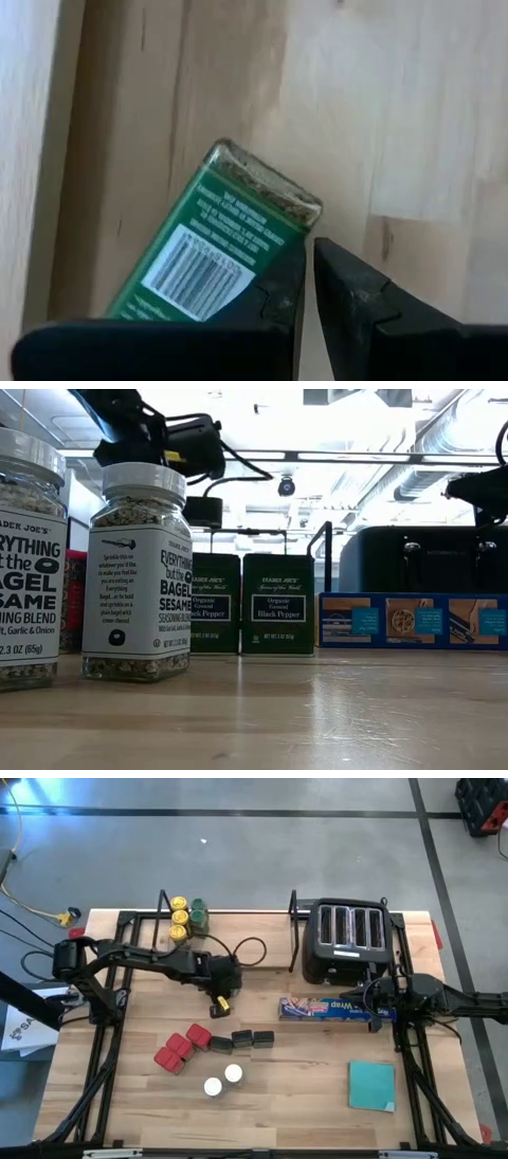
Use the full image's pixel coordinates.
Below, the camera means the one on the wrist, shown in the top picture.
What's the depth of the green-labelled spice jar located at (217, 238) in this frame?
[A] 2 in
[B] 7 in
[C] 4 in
C
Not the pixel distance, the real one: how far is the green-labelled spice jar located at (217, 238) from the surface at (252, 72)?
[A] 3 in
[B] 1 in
A
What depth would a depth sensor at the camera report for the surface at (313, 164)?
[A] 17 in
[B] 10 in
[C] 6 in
C
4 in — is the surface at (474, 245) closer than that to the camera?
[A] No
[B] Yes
A
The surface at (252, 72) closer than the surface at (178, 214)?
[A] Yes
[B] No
B
